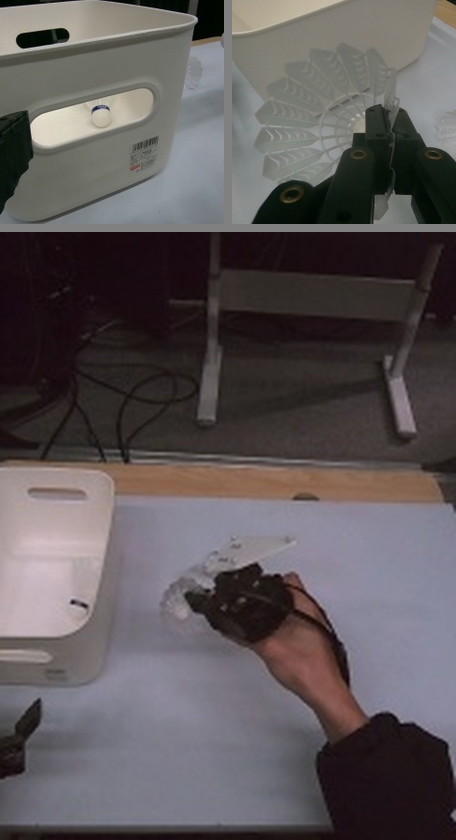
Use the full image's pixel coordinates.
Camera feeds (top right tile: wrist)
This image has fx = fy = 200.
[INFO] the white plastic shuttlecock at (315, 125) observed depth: 0.17 m
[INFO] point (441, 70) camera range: 0.31 m
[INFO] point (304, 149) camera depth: 0.16 m
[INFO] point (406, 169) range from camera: 0.08 m
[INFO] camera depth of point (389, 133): 0.08 m
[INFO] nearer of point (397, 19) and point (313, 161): point (313, 161)
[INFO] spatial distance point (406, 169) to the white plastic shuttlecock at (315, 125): 0.10 m
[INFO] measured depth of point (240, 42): 0.15 m
